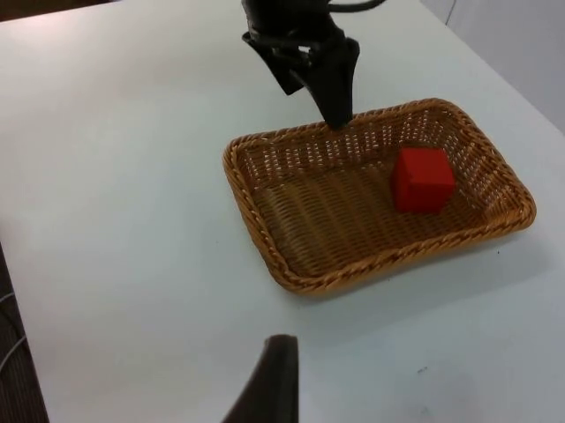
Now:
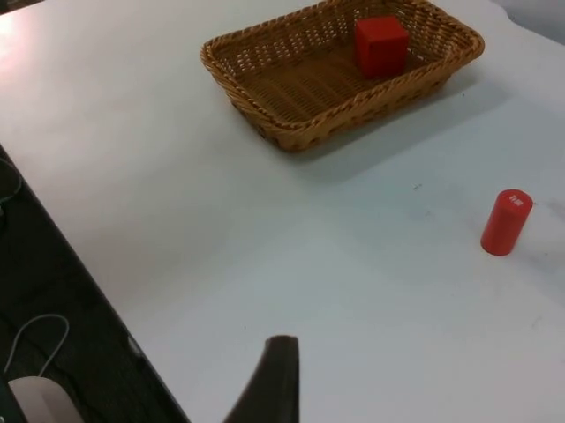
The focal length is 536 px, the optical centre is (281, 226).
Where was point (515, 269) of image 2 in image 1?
out of view
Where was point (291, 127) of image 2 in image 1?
[300, 282]
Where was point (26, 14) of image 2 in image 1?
[53, 24]
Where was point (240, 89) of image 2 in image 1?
[255, 215]
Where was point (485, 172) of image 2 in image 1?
[500, 366]
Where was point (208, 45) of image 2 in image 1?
[235, 145]
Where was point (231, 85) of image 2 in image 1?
[246, 208]
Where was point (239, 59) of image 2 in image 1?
[266, 159]
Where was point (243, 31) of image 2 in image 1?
[277, 132]
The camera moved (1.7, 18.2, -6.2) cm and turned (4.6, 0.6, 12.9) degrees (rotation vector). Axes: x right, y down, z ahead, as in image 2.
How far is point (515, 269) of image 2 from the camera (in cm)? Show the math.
Match in image 1: out of view, so can't triangulate
Depth ≈ 48.2 cm
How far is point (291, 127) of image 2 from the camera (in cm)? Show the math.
Match in image 1: (300, 282)
Lens distortion: small
Corrected for the turn = (300, 282) rotated by (-4.6, -0.6, -12.9) degrees = (312, 320)
Disparity in y = 320 - 127 = 193 px
Pixels from centre = 320 - 226 = 94 px
Depth = (focal length × move down - pixels from centre × move ahead) / disparity = (536 × 18.2 - 94 × (-6.2)) / 193 = (9755.2 - (-582.8)) / 193 = 10338 / 193 = 53.6 cm
